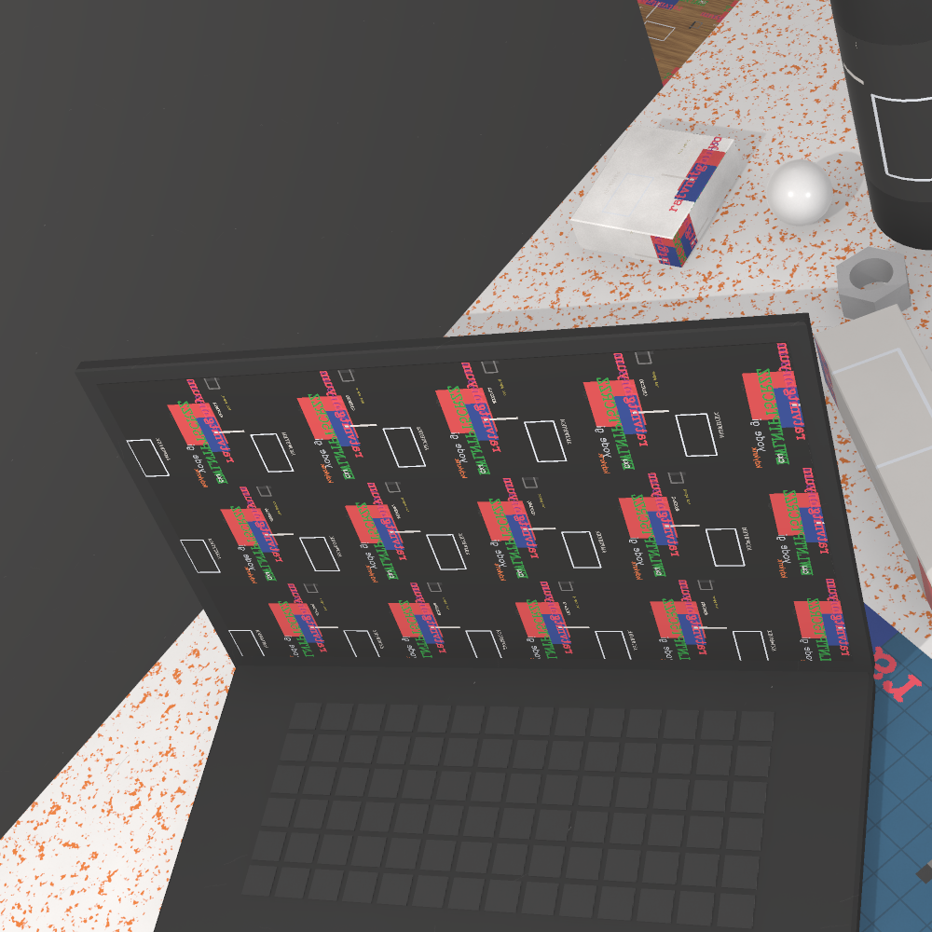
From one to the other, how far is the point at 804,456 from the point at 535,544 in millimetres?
148

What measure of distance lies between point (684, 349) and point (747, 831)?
0.782ft

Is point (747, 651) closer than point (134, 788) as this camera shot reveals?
Yes

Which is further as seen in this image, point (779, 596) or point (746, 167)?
point (746, 167)

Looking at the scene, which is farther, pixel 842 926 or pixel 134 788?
pixel 134 788

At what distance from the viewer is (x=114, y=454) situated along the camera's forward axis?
113.4 centimetres

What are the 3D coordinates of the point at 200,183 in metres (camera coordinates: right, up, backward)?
(-0.172, 0.184, -1.106)

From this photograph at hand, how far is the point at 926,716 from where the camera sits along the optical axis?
32.28 inches

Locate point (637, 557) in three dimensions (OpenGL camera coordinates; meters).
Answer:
(0.082, -0.044, -0.816)

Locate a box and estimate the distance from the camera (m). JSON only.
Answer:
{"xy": [657, 195], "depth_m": 1.061}

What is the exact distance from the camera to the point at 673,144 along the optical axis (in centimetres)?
108.4

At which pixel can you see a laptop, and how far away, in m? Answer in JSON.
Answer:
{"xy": [515, 630], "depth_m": 0.876}

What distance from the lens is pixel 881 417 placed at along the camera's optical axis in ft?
2.900

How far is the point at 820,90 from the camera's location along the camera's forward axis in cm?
111.0

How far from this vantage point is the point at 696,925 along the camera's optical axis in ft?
2.562

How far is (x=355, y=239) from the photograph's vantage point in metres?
1.231

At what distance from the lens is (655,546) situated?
807 millimetres

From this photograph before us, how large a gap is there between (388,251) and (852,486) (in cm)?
46.8

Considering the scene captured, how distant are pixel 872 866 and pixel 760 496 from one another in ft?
0.591
